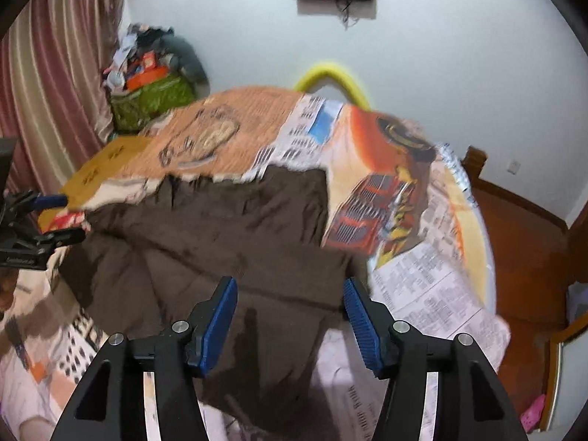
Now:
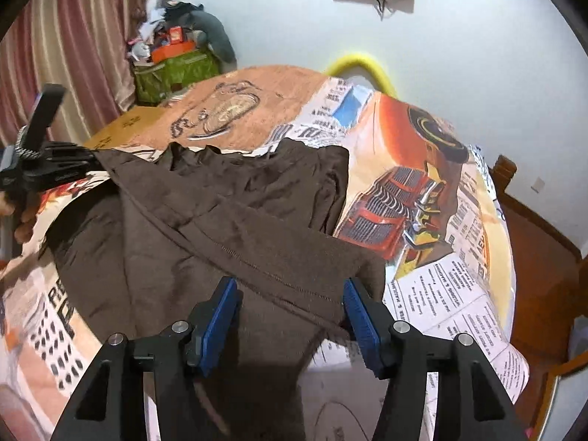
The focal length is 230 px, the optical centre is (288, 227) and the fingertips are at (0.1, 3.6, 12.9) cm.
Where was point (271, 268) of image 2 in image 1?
[273, 276]
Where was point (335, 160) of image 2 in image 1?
[316, 181]
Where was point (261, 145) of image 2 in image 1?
[249, 169]
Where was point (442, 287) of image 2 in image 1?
[416, 270]
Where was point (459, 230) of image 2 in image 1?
[432, 223]
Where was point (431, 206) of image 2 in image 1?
[404, 204]
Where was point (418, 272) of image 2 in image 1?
[395, 261]
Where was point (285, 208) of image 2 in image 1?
[280, 225]
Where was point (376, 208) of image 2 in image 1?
[355, 214]
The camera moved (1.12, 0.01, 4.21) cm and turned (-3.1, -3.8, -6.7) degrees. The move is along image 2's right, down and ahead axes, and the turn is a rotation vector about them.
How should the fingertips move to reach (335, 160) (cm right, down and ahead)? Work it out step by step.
Match in image 1: (316, 181)
Lens distortion: too large to triangulate
Estimated depth ≈ 19.6 cm
Right of the camera ≈ 4.2 cm
Down from the camera ≈ -6.0 cm
From the fingertips = (right, down, depth) - fingertips = (4.2, -6.0, 19.6) - (0.1, 3.6, 12.9) = (4.1, -9.6, 6.7) cm
If I closed now, would that point be between the fingertips? no
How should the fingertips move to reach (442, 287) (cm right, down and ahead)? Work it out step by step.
Match in image 1: (416, 270)
Lens distortion: too large to triangulate
Estimated depth ≈ 13.8 cm
Right of the camera ≈ 11.4 cm
Down from the camera ≈ 4.4 cm
From the fingertips = (right, down, depth) - fingertips = (11.4, 4.4, 13.8) - (0.1, 3.6, 12.9) = (11.3, 0.8, 0.9) cm
If I closed now, would that point be between the fingertips? no
